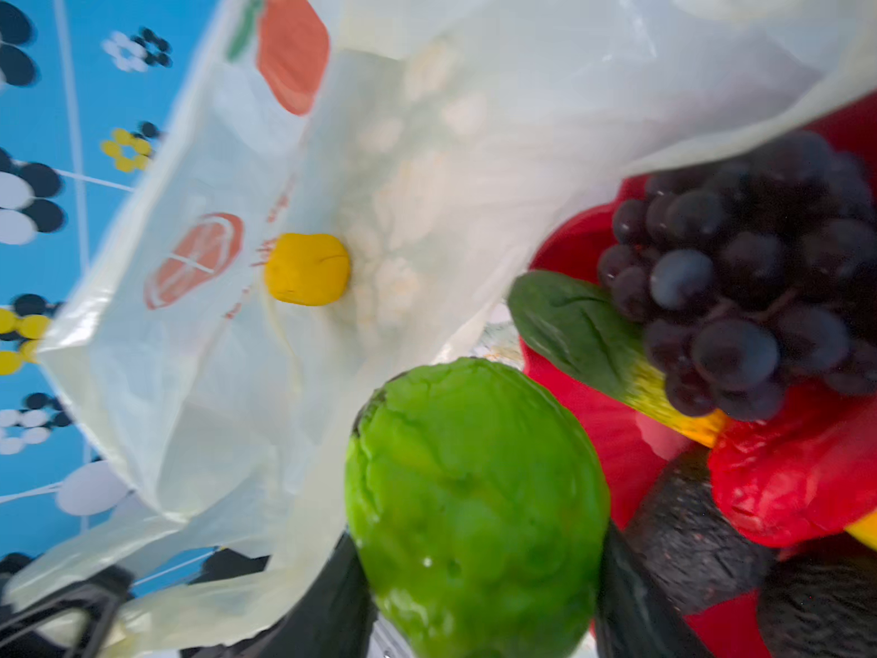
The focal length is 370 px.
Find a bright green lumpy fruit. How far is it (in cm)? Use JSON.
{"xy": [477, 495], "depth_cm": 7.2}
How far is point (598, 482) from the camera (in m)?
0.084
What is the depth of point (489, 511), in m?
0.071
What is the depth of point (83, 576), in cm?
16.2
